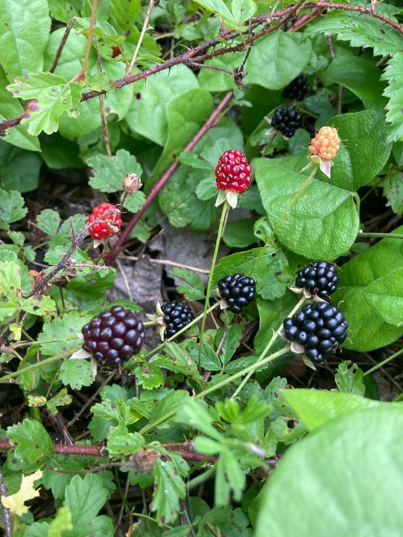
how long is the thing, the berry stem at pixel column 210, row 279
I'd say 2.1 inches.
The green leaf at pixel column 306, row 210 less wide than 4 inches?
Yes
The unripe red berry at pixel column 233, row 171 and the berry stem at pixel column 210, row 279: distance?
Roughly 1.4 inches in a straight line.
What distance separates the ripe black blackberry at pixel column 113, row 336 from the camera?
I'd say 7.5 inches.
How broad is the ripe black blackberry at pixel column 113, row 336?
Roughly 0.7 inches.
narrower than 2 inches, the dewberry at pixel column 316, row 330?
Yes
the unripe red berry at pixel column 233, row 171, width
It's about 0.4 inches across.
